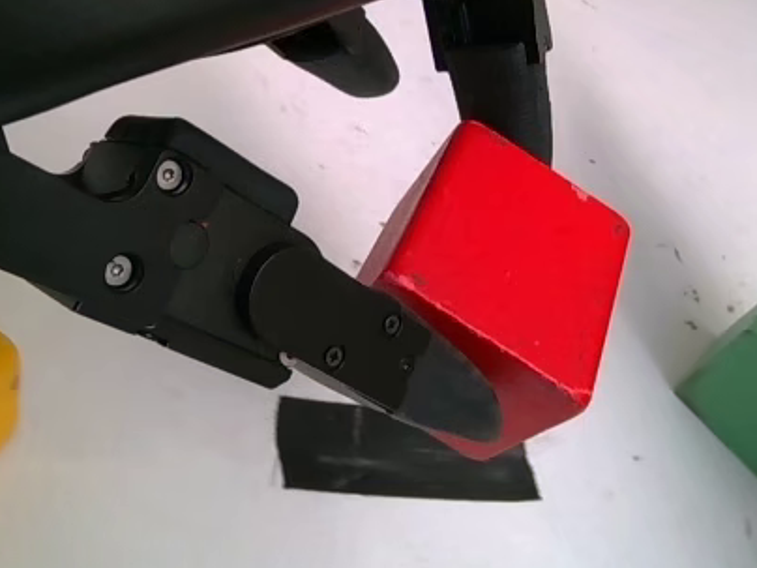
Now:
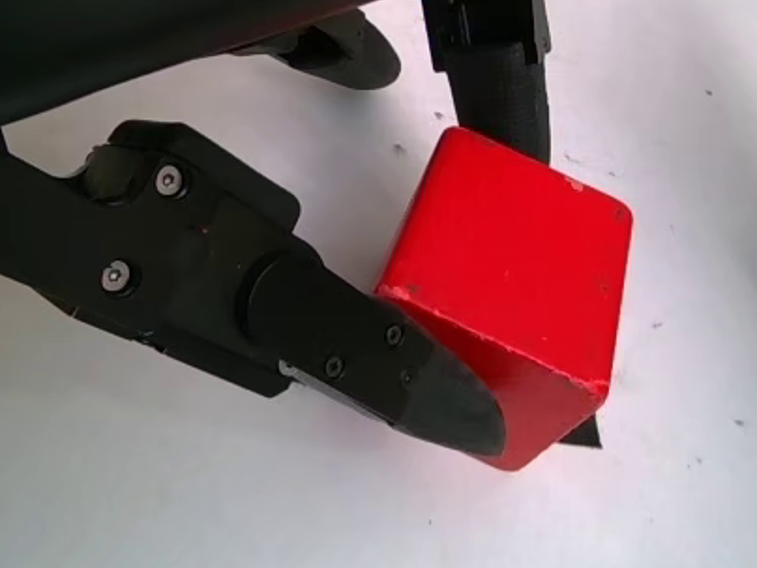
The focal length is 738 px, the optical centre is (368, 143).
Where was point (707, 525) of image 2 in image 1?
[617, 546]
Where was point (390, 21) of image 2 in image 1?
[330, 141]
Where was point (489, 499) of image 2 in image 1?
[463, 560]
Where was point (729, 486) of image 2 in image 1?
[630, 511]
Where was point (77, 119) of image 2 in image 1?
hidden
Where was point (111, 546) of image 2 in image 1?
out of view
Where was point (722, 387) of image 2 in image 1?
[620, 431]
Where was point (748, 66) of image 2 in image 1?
[621, 129]
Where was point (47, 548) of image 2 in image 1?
out of view
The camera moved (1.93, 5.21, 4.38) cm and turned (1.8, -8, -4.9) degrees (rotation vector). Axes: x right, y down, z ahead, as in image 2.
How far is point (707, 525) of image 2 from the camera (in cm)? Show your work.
In image 1: (617, 546)
Lens distortion: small
With the camera's turn undone = (617, 546) rotated by (-1.8, 8, 4.9) degrees = (704, 627)
Disparity in y = 627 − 525 = 102 px
Pixels from centre = 627 − 143 = 484 px
Depth = (focal length × move down − pixels from centre × move ahead) / disparity = (738 × 5.21 − 484 × 4.38) / 102 = (3844.98 − 2119.92) / 102 = 1725.06 / 102 = 16.9 cm
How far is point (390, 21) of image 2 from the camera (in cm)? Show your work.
In image 1: (330, 141)
Lens distortion: small
With the camera's turn undone = (330, 141) rotated by (-1.8, 8, 4.9) degrees = (432, 165)
Disparity in y = 165 − 21 = 144 px
Pixels from centre = 165 − 143 = 22 px
Depth = (focal length × move down − pixels from centre × move ahead) / disparity = (738 × 5.21 − 22 × 4.38) / 144 = (3844.98 − 96.36) / 144 = 3748.62 / 144 = 26.0 cm
